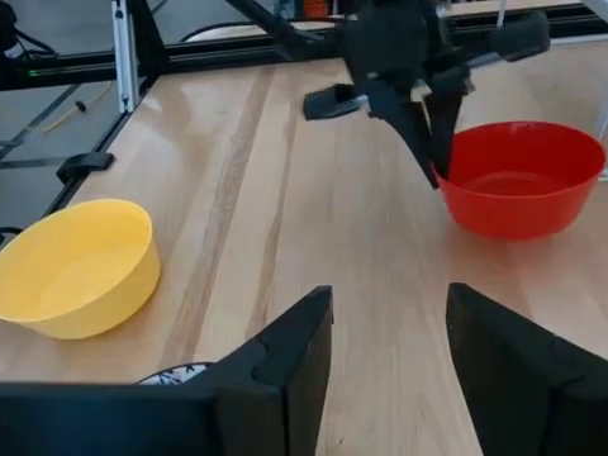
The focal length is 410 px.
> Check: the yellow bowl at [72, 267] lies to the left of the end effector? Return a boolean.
True
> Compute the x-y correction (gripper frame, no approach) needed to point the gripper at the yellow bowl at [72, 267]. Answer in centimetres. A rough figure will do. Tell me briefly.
It's 25cm left and 10cm down.
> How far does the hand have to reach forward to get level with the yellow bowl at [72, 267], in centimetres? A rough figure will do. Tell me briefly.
22cm from the fingertips.
